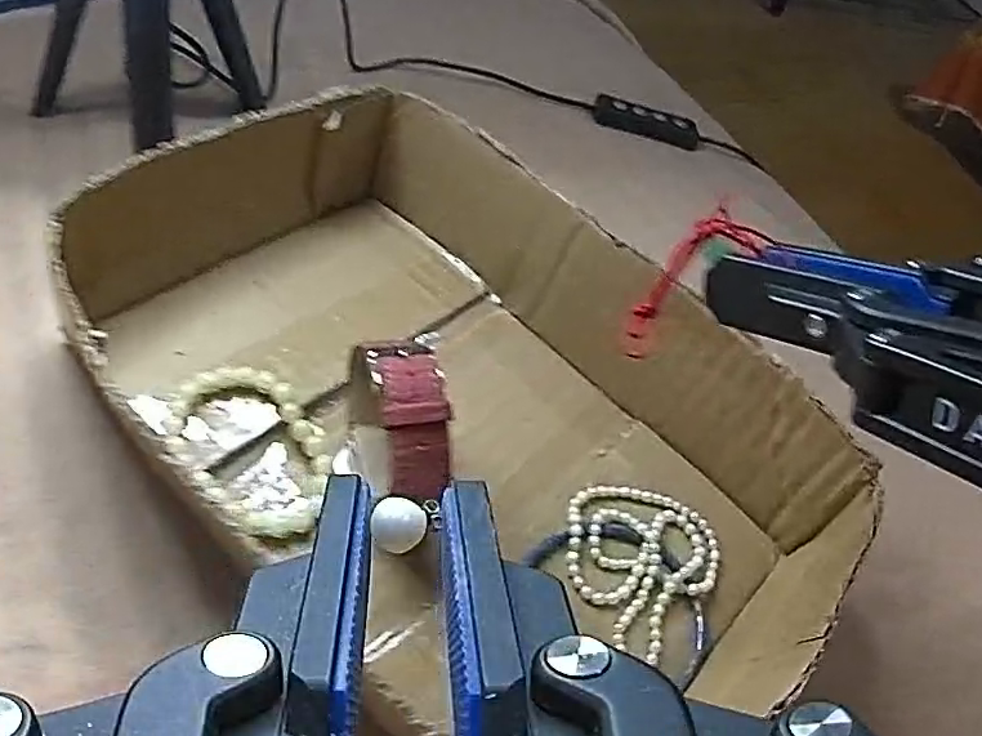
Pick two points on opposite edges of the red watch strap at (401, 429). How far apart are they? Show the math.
Real size ≈ 4.6 cm
Edge pixels: (397, 341), (405, 497)
Size in the image = √((405 − 397)² + (497 − 341)²) = 156 px
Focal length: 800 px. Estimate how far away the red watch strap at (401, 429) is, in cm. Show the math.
Depth = focal length × real size ÷ size in the image = 800 × 4.6 ÷ 156 = 23.6 cm
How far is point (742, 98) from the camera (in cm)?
129.5
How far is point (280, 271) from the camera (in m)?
0.33
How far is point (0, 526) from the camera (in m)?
0.23
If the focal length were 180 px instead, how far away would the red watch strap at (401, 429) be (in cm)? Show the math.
Depth = focal length × real size ÷ size in the image = 180 × 4.6 ÷ 156 = 5.3 cm
